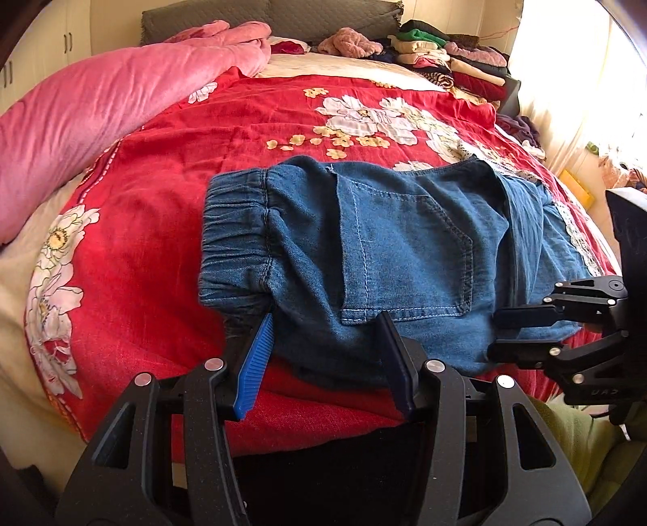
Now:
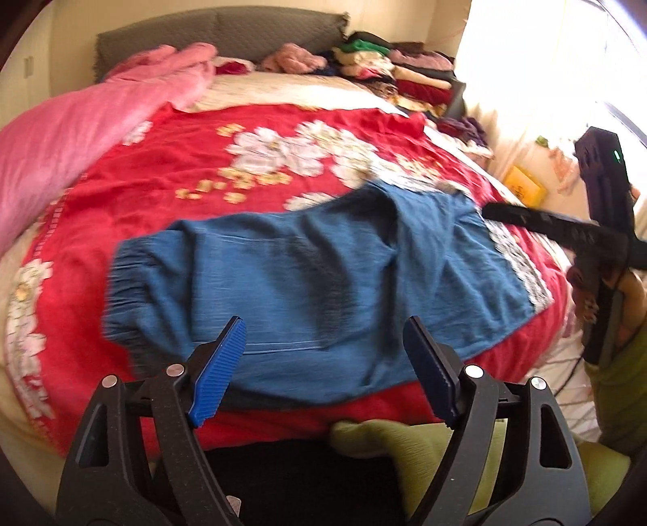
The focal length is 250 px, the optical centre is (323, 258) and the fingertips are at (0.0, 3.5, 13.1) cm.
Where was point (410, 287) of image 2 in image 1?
[522, 263]
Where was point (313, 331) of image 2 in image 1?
[452, 297]
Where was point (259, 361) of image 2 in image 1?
[413, 329]
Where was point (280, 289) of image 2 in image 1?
[416, 248]
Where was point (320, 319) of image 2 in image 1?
[457, 285]
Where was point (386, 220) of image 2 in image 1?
[491, 197]
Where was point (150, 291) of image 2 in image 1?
[276, 240]
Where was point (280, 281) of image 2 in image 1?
[415, 240]
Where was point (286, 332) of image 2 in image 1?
[433, 295]
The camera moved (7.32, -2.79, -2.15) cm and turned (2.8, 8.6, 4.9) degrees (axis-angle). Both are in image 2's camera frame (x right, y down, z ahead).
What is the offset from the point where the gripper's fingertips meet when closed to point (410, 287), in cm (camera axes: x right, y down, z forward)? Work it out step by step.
Same point in image 1: (522, 263)
Lens distortion: too large to triangulate
Depth ≈ 22.1 cm
Right of the camera ≈ 8.1 cm
Down from the camera ≈ 2.7 cm
From the fingertips = (right, down, depth) − fingertips = (8.1, 2.7, 22.1) − (0.0, 3.5, 13.1) = (8.1, -0.8, 9.0) cm
Is that point where the fingertips would close? no
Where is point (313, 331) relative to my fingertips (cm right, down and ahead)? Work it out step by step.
Same point in image 1: (452, 297)
Lens distortion: too large to triangulate
Depth ≈ 18.5 cm
Right of the camera ≈ -0.7 cm
Down from the camera ≈ 5.6 cm
From the fingertips = (right, down, depth) − fingertips = (-0.7, 5.6, 18.5) − (0.0, 3.5, 13.1) = (-0.7, 2.1, 5.4) cm
Is that point where the fingertips would close? no
